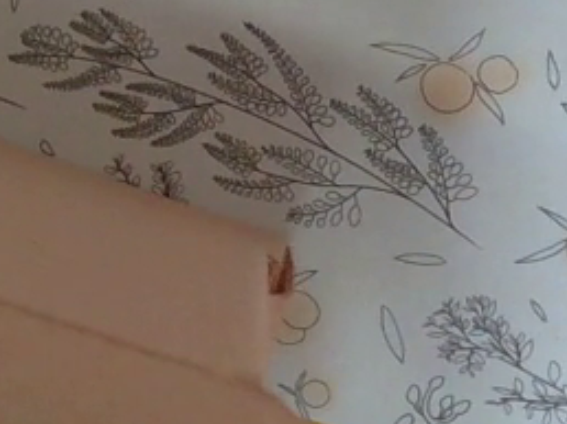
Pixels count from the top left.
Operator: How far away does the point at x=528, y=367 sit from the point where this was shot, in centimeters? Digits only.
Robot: 20.0
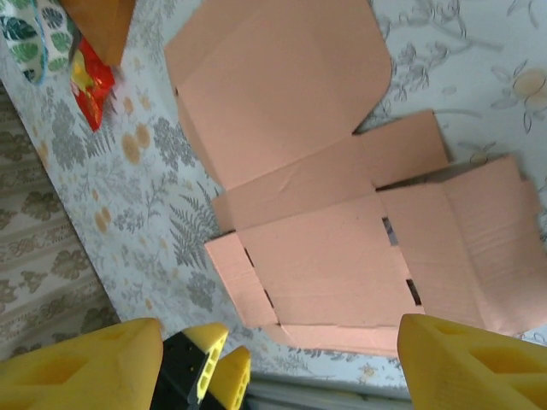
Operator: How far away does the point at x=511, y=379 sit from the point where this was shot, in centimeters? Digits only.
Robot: 5.9
